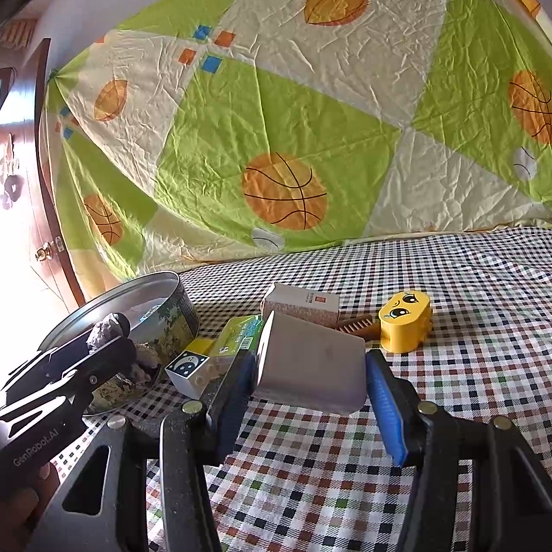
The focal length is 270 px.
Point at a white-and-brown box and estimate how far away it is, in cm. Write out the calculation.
Position in the image: (317, 307)
Endpoints: (262, 300), (338, 309)
Apparent span = √((338 − 262)² + (309 − 300)²) = 77 px
True span ≈ 7.6 cm
Depth = focal length × true span ÷ apparent span = 270 × 7.6 ÷ 77 = 26.6 cm
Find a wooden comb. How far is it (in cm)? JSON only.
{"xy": [366, 327], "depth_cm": 24.4}
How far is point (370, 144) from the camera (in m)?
0.404
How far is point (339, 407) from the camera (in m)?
0.104
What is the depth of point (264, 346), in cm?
10.7
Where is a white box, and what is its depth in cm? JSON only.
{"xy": [310, 366], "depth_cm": 10.6}
